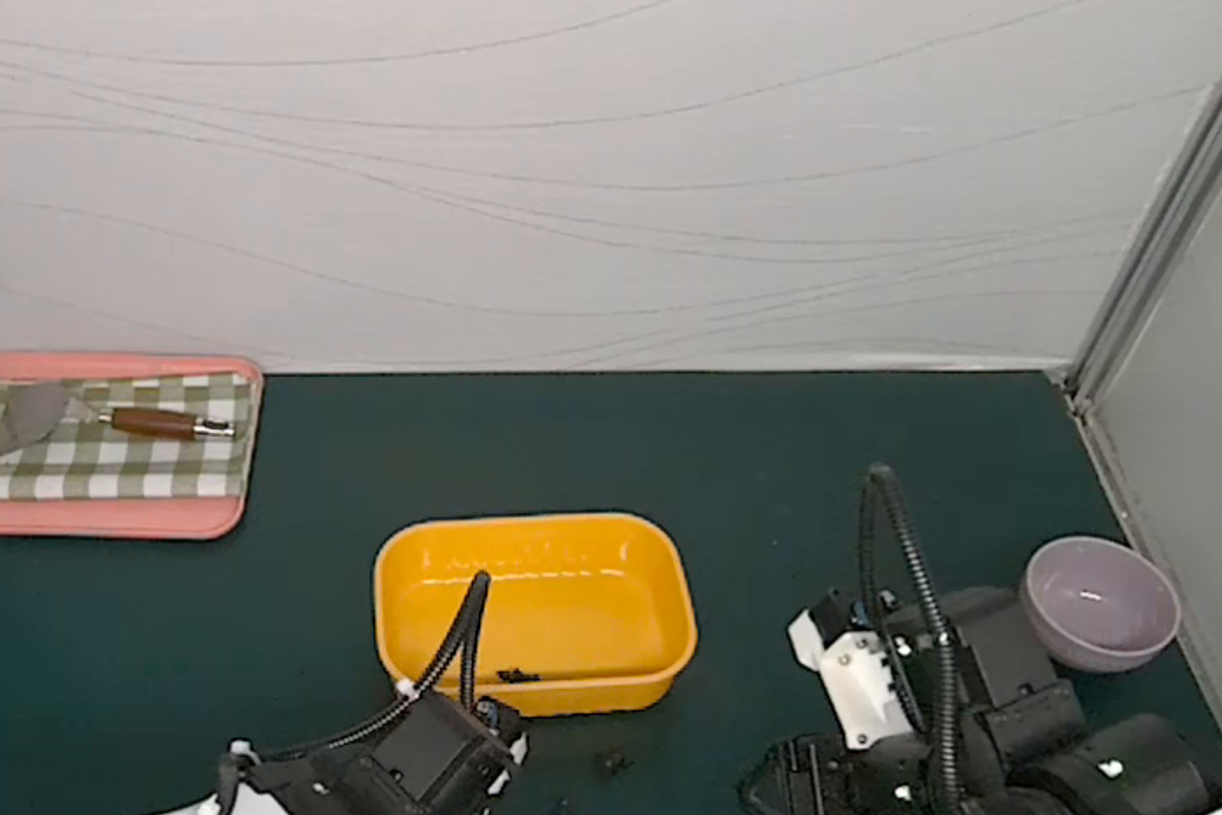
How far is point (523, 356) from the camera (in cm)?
125.3
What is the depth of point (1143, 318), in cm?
118.4
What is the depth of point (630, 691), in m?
0.986
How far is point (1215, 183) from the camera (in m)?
1.068
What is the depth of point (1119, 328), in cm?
119.8
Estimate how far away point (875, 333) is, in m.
1.238
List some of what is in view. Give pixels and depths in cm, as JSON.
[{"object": "wooden handled spatula", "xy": [32, 409], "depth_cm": 120.7}, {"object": "green checkered cloth", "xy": [81, 454], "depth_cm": 117.3}, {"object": "pink tray", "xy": [9, 517], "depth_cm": 112.9}, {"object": "purple bowl", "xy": [1089, 603], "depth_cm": 104.9}]
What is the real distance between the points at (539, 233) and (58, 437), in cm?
47.3
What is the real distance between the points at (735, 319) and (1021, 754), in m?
0.680
